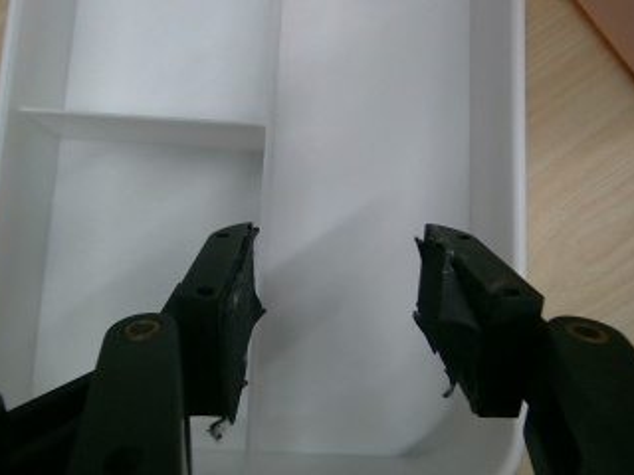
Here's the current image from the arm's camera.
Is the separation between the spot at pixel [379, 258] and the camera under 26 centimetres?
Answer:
yes
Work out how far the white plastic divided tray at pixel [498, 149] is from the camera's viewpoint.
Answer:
around 15.8 centimetres
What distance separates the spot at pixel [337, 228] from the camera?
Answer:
around 15.7 centimetres
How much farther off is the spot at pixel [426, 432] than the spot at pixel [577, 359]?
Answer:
around 8.9 centimetres
